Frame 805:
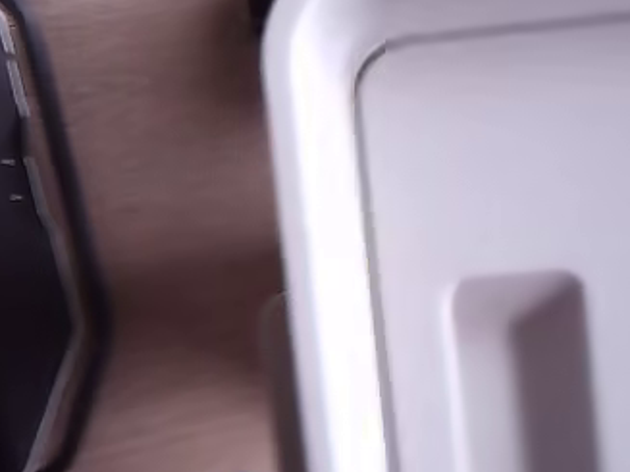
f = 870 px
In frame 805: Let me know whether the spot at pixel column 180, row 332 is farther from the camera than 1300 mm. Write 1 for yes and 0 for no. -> 0
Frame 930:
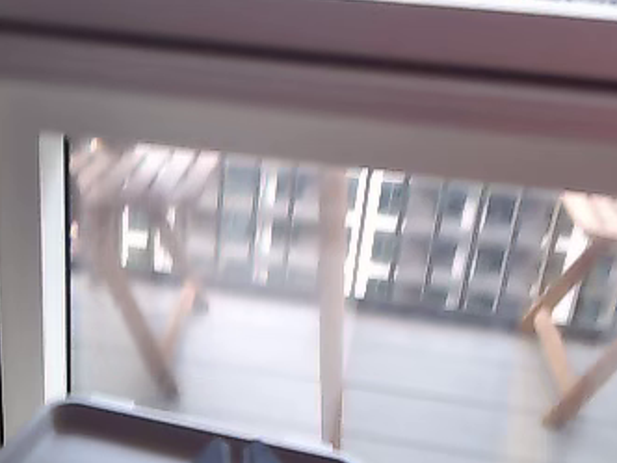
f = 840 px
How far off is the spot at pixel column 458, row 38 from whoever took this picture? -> 662 mm
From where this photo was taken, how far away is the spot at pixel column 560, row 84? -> 671 mm
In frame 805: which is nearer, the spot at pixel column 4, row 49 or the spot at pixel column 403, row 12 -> the spot at pixel column 403, row 12
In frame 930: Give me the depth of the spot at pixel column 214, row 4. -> 663 mm
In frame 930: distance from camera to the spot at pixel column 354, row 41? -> 668 mm
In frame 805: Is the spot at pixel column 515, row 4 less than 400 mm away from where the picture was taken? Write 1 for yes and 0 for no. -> 1
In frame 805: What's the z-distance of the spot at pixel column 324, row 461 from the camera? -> 191 mm
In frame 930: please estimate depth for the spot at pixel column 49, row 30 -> 673 mm
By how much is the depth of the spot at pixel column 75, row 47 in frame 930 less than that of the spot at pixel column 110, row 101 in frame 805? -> 199 mm
